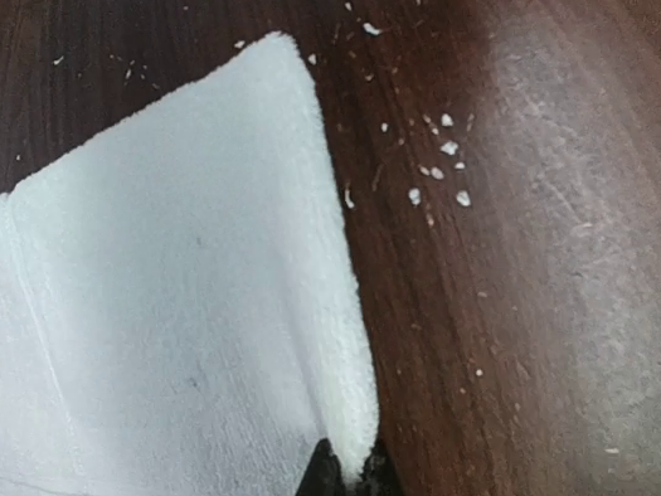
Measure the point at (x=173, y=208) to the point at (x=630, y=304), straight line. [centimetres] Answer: Approximately 13.4 centimetres
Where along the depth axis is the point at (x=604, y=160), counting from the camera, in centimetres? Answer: Approximately 10.1 centimetres
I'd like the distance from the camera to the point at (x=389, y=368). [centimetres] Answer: Approximately 11.0 centimetres
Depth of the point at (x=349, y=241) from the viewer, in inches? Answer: Approximately 4.6 inches
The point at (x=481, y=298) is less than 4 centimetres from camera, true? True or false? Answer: False
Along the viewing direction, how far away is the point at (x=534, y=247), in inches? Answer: Approximately 4.1 inches
